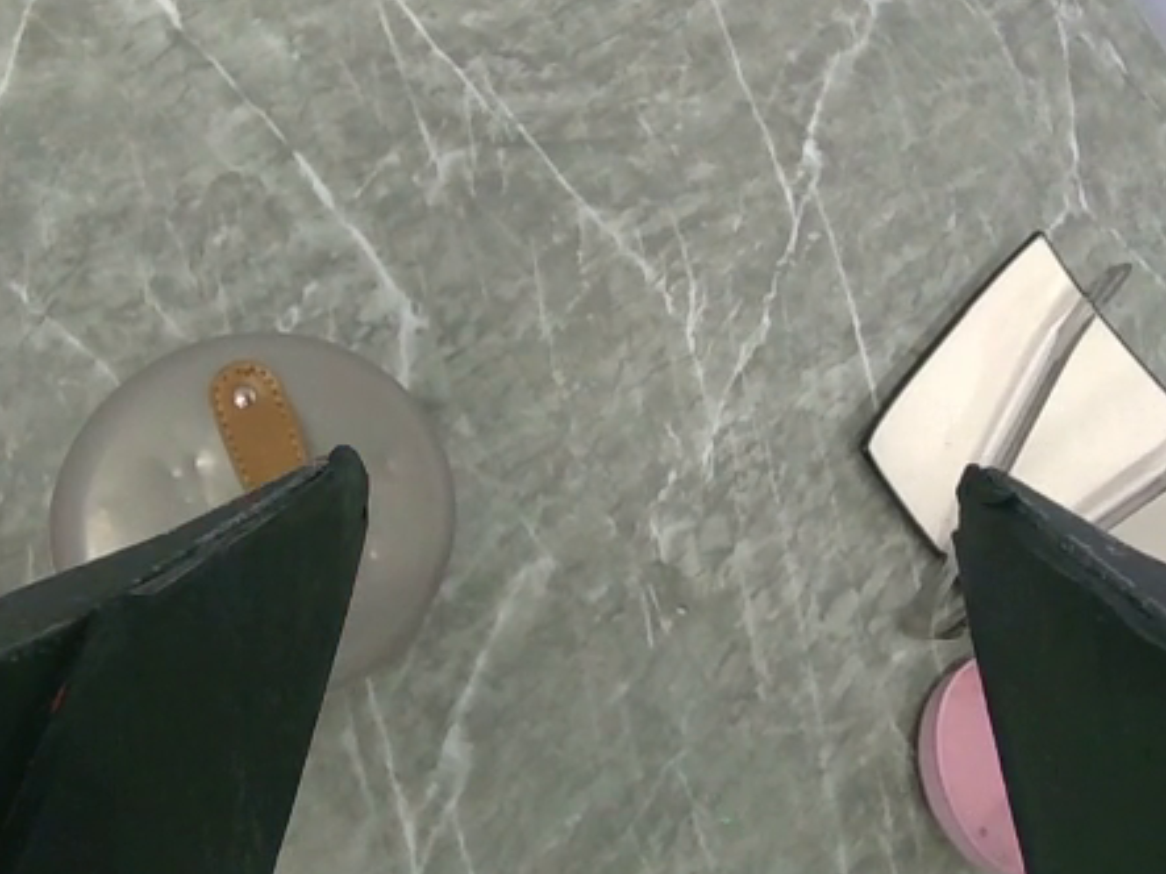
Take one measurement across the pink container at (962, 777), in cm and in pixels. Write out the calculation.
Real span ~ 9.1 cm
Edge pixels: (940, 682), (983, 867)
Span in the image = sqrt((983 - 940)**2 + (867 - 682)**2) = 190 px
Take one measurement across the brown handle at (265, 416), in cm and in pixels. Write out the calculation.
Real span ~ 1.9 cm
Edge pixels: (222, 434), (290, 406)
Span in the image = sqrt((290 - 222)**2 + (434 - 406)**2) = 74 px
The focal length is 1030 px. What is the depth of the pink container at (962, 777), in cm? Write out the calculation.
Depth = focal length * real span / span in the image = 1030 * 9.1 / 190 = 49.3 cm
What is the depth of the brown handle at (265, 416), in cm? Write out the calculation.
Depth = focal length * real span / span in the image = 1030 * 1.9 / 74 = 26.4 cm
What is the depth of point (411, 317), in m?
0.486
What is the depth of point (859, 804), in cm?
50.5
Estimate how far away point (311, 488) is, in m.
0.130
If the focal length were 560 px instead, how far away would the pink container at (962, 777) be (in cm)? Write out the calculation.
Depth = focal length * real span / span in the image = 560 * 9.1 / 190 = 26.8 cm
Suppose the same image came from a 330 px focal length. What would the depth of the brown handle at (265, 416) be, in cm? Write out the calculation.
Depth = focal length * real span / span in the image = 330 * 1.9 / 74 = 8.5 cm
